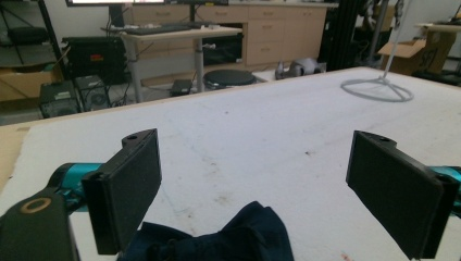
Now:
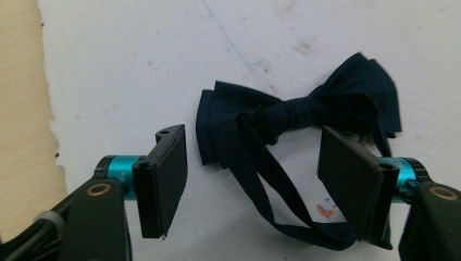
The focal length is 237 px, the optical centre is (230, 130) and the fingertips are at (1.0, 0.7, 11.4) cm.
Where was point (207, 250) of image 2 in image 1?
out of view
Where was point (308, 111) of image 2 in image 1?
[212, 245]
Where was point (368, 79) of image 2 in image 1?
[261, 221]
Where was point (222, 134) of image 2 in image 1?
out of view
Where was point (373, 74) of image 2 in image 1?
[266, 217]
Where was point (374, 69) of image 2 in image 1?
[268, 214]
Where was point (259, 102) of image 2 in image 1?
[173, 236]
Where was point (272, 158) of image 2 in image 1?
out of view
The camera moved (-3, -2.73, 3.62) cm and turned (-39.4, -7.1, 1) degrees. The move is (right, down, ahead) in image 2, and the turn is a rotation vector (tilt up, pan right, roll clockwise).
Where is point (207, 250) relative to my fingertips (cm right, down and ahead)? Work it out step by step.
Same point in image 1: out of view, so can't triangulate
Depth by eye ≈ 12.5 cm
Right of the camera = (x − centre x) × depth ÷ focal length = (207 − 230) × 12.5 ÷ 237 = -1.2 cm
Down from the camera = (y − centre y) × depth ÷ focal length = (250 − 130) × 12.5 ÷ 237 = 6.3 cm
From the fingertips = (right, down, depth) − fingertips = (-1.2, 6.3, 12.5) − (1.0, 0.7, 11.4) = (-2.2, 5.6, 1.1) cm
Would closing now pinch that exact spot? no
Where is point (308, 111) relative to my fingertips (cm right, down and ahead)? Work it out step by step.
Same point in image 1: (212, 245)
Lens distortion: small
With the camera's turn undone = (212, 245) rotated by (39.4, 7.1, -1) degrees = (243, 73)
Parallax in x = 243 − 308 = -65 px
Pixels from centre = 243 − 230 = 13 px
Depth = (focal length × move right − pixels from centre × move ahead) ÷ parallax = (237 × (-3) − 13 × 3.62) ÷ (-65) = (-711 − 47.06) ÷ (-65) = -758.06 ÷ (-65) = 11.7 cm
Right of the camera = (x − centre x) × depth ÷ focal length = (308 − 230) × 11.7 ÷ 237 = 3.9 cm
Down from the camera = (y − centre y) × depth ÷ focal length = (111 − 130) × 11.7 ÷ 237 = -0.9 cm
From the fingertips = (right, down, depth) − fingertips = (3.9, -0.9, 11.7) − (1.0, 0.7, 11.4) = (2.9, -1.6, 0.3) cm
Would closing now pinch that exact spot? maybe
